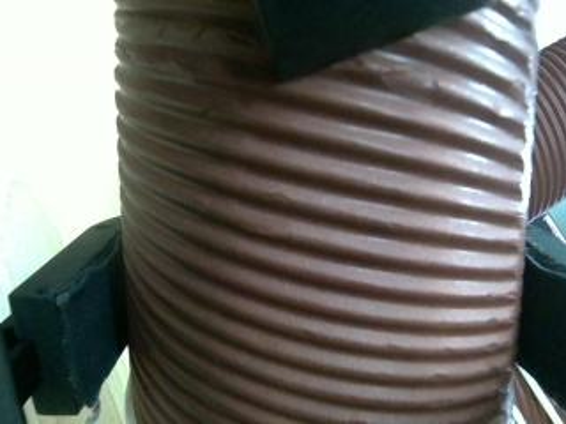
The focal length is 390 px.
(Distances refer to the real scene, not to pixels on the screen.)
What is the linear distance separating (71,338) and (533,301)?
8.2cm

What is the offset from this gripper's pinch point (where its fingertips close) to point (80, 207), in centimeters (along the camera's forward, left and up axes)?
(4.3, 9.0, 0.8)

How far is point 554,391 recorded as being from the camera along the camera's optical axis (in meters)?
0.069

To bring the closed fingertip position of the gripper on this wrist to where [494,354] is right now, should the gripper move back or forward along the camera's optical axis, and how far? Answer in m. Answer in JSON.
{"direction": "back", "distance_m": 0.053}

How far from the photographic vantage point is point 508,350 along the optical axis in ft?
0.203

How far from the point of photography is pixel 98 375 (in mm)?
69

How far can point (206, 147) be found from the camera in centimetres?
5.0

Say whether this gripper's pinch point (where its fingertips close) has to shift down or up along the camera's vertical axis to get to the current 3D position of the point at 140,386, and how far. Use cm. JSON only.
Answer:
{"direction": "down", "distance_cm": 2.6}

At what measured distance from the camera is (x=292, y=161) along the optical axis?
1.81 inches

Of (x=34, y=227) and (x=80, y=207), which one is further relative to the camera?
(x=80, y=207)

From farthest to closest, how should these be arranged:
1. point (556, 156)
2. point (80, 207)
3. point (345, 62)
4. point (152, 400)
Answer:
point (556, 156)
point (80, 207)
point (152, 400)
point (345, 62)

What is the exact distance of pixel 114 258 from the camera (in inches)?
2.91

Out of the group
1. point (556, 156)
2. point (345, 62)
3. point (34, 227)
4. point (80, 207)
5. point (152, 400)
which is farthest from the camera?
point (556, 156)

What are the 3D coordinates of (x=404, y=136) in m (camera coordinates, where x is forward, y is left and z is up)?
(0.047, -0.015, 0.009)

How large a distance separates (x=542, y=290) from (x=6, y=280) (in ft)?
0.468

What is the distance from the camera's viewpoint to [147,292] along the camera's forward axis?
6.1 centimetres

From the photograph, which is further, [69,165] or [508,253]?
[69,165]

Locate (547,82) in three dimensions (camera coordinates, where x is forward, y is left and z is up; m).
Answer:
(0.189, -0.129, 0.064)

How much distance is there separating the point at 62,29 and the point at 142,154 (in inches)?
8.11

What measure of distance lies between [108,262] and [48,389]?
0.023m

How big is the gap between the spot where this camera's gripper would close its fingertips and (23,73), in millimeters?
151

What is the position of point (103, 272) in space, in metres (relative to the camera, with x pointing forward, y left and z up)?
(0.070, 0.033, -0.011)

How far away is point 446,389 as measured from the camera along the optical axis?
0.056 m

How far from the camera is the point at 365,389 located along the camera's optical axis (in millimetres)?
53

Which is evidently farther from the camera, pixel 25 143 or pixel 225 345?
pixel 25 143

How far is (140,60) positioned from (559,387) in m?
0.088
